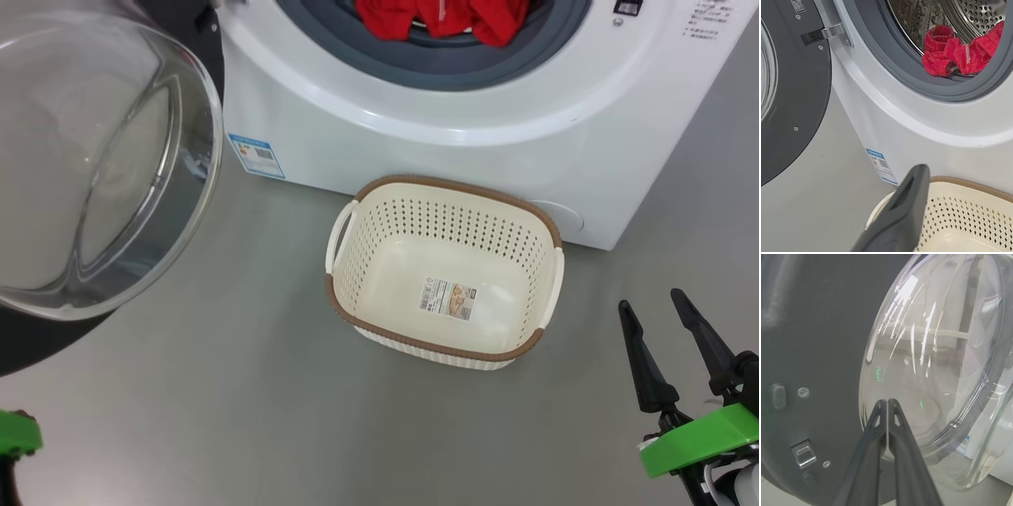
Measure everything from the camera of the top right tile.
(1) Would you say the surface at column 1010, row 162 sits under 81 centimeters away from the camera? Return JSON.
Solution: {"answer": true}
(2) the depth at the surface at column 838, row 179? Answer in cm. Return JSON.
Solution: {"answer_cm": 93.6}
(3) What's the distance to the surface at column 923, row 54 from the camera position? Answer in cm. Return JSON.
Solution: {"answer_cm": 55.4}
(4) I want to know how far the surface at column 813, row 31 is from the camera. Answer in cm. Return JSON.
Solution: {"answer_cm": 53.5}
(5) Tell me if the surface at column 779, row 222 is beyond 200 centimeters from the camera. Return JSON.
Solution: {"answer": false}
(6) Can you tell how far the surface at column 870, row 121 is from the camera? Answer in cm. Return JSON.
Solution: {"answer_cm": 65.4}
